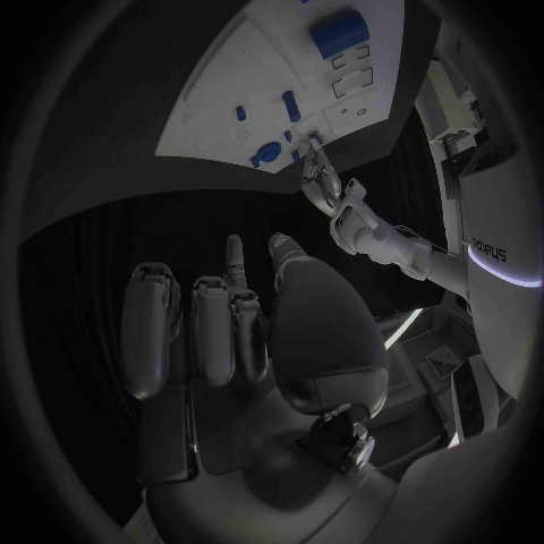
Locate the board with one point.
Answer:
(217, 95)

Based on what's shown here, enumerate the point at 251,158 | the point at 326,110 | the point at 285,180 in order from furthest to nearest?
the point at 285,180, the point at 251,158, the point at 326,110

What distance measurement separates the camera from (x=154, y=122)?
13.9 cm

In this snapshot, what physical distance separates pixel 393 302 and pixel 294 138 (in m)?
1.280

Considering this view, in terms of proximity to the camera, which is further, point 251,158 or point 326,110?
point 251,158

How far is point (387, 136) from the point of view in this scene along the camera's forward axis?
0.331 meters

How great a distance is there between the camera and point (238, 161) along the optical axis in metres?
0.333

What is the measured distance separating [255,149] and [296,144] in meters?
0.106

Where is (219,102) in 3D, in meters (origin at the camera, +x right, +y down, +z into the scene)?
(-0.064, -0.179, 0.150)

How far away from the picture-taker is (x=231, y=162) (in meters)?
0.325

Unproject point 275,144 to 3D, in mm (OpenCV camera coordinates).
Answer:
(19, -226, 298)

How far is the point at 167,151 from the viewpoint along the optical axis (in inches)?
7.89

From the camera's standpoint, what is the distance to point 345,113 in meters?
0.221

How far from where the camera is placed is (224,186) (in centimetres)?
44.4

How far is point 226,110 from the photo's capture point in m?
0.169

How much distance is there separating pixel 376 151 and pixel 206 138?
24.57 inches

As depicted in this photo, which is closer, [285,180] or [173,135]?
[173,135]

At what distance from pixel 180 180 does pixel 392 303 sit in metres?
1.469
